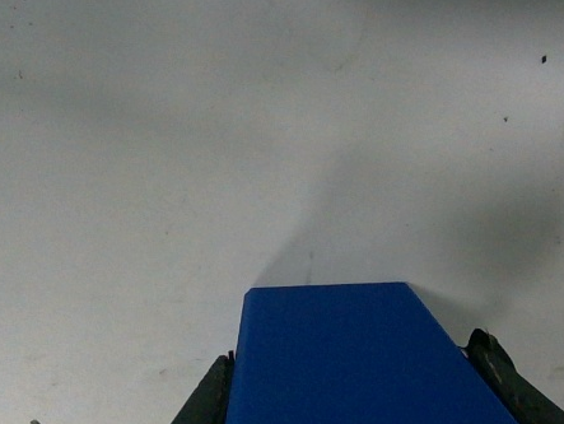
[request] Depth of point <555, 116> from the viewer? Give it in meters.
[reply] Approximately 0.128 meters.
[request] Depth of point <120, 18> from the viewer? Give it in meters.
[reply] Approximately 0.118 meters.
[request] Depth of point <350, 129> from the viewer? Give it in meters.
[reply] Approximately 0.124 meters.
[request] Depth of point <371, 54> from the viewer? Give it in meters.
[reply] Approximately 0.122 meters.
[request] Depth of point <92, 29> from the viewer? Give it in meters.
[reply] Approximately 0.119 meters.
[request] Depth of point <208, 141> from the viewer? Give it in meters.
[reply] Approximately 0.123 meters.
